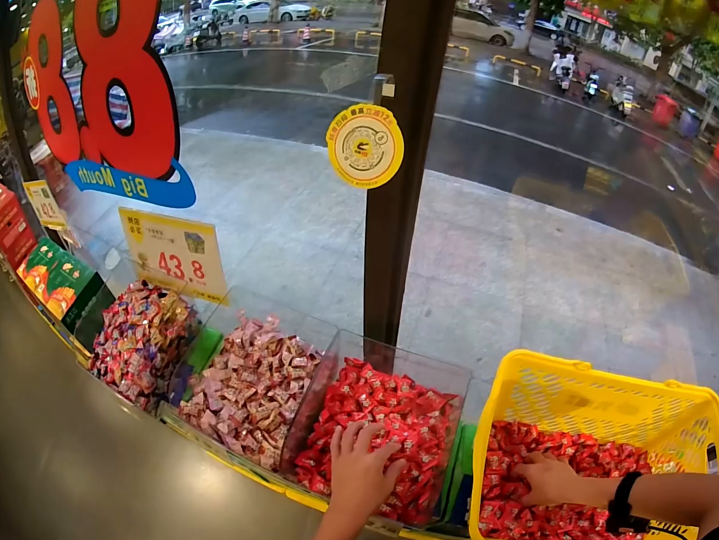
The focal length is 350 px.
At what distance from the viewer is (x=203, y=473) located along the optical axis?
4.918 feet

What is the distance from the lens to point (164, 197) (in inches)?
30.74

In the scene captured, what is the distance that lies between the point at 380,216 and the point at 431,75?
0.22 metres

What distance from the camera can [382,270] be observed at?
608 millimetres

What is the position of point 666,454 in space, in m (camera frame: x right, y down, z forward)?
(0.613, 0.399, 0.450)

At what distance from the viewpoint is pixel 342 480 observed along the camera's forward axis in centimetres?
42.3

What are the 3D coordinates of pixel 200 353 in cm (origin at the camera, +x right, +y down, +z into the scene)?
(-37.9, 18.6, 74.9)

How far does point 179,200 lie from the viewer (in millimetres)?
756

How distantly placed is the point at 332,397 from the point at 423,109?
51.4 cm

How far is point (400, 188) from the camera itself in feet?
1.61

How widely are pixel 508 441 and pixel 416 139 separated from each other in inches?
21.86

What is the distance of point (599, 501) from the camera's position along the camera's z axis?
334 mm

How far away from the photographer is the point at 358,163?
14.20 inches

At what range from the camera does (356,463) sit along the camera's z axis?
1.441 ft

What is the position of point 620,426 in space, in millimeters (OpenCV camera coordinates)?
(504, 322, 510)
